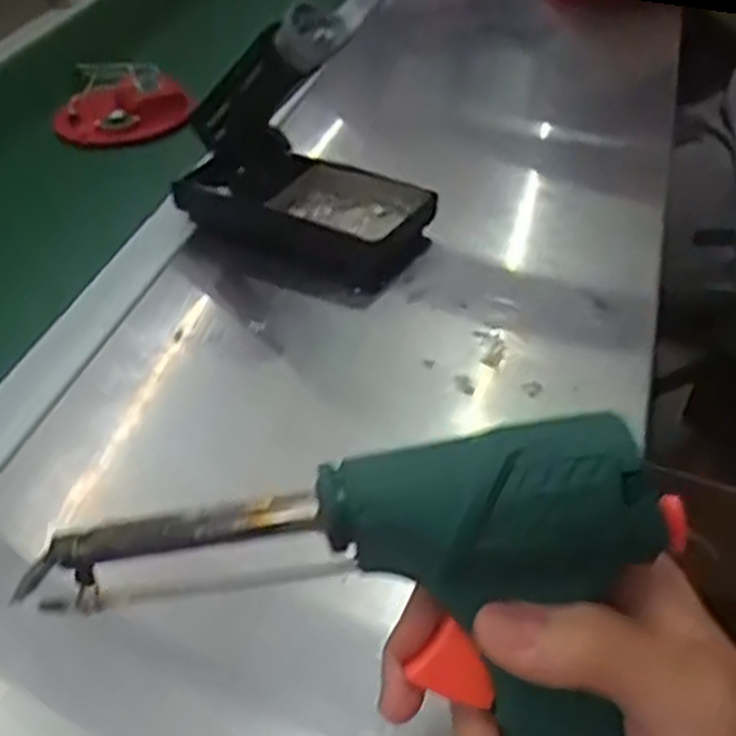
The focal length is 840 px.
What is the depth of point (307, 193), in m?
0.514
